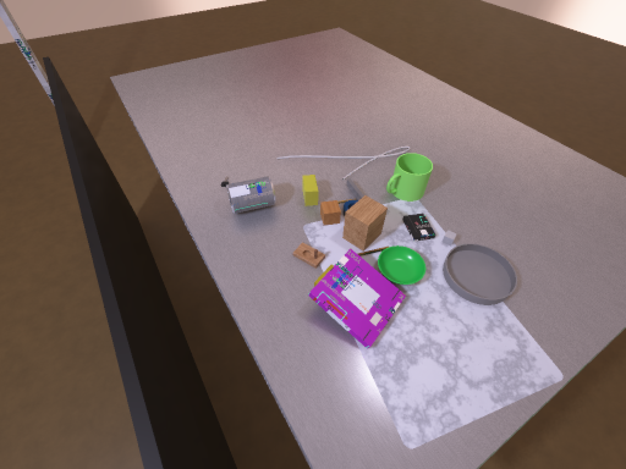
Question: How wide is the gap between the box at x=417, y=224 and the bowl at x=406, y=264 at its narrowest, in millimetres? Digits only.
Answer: 47

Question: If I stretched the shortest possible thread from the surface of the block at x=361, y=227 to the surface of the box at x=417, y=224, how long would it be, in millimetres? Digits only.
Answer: 67

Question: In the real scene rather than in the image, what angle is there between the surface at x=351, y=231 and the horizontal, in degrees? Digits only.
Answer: 90

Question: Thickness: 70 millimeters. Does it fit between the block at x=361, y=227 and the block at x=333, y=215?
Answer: No

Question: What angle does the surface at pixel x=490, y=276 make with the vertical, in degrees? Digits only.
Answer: 90

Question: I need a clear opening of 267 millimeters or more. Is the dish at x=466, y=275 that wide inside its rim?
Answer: No

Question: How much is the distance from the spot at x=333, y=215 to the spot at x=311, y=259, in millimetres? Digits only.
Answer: 130

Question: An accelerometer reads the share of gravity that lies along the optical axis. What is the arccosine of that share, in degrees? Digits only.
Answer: 41

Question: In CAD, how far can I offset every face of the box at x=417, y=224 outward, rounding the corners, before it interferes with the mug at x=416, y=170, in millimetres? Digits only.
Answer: 59

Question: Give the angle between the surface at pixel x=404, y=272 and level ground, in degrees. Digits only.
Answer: 1

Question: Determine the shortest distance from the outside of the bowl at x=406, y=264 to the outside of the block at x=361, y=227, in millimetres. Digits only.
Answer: 40

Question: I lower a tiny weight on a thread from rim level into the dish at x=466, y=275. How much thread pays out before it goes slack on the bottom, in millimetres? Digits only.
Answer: 20

